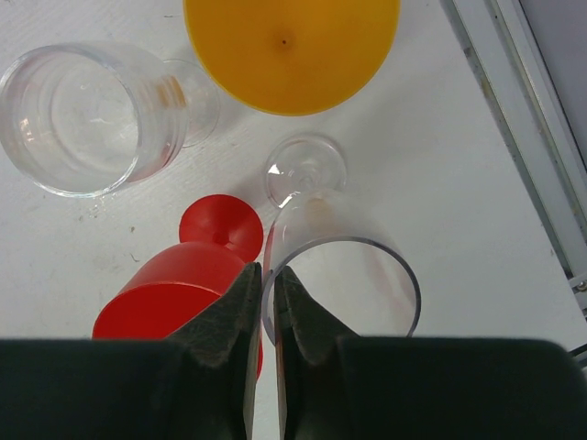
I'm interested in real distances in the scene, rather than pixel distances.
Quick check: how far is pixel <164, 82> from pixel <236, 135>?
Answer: My estimate is 15.6 cm.
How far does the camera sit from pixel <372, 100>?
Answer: I'd estimate 32.5 cm.
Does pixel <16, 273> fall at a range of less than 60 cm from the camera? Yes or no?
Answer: Yes
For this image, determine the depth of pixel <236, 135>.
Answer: Roughly 32.8 cm from the viewpoint.
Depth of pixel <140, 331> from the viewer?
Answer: Somewhere near 19.3 cm.
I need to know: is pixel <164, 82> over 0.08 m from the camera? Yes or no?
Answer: Yes
